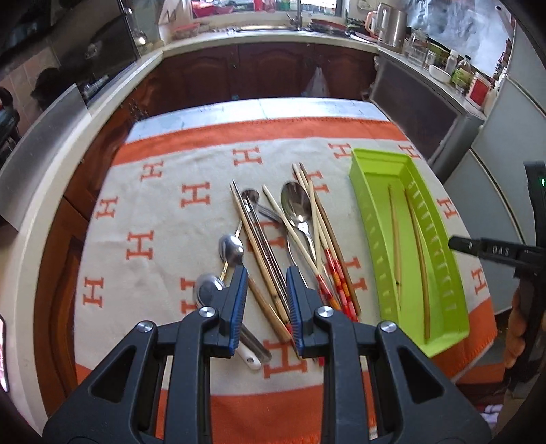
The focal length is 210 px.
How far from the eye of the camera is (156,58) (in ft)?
1.951

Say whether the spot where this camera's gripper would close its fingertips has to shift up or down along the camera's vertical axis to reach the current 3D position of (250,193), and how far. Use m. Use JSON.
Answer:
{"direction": "up", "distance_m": 0.064}

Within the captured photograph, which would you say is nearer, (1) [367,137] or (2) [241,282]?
(2) [241,282]

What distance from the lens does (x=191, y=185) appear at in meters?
0.311

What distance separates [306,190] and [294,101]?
11.69 inches

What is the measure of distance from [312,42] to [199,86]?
591mm

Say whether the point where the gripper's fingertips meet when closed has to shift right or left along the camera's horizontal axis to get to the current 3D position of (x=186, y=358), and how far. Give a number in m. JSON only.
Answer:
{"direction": "left", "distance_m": 0.026}

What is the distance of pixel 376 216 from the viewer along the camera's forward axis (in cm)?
22.7

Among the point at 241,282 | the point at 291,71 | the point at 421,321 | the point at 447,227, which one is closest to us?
the point at 241,282

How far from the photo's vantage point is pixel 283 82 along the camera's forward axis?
35.98 inches

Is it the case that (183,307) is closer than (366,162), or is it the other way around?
(183,307)

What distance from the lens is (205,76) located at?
0.817 m

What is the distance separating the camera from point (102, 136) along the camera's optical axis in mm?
368

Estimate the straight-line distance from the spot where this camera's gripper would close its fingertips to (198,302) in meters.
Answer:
0.127

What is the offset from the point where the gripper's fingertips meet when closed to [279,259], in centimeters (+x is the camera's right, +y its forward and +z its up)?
(1.5, 11.7, -1.9)

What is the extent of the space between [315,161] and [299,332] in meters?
0.306

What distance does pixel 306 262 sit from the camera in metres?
0.244

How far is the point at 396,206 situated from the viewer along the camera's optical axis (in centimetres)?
28.8

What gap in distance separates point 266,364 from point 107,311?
0.215 meters

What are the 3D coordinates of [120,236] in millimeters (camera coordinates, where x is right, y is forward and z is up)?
(-222, 260, -33)

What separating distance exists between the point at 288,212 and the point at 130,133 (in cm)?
44.8

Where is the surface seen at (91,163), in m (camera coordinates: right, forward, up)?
(-0.395, 0.339, 0.115)

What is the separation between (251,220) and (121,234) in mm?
202

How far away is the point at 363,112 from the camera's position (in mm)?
458

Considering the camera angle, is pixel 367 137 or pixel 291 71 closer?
pixel 367 137

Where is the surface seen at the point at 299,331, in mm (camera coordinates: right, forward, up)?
(13, 74, -47)

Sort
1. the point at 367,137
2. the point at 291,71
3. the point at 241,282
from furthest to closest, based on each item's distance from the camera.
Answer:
the point at 291,71
the point at 367,137
the point at 241,282
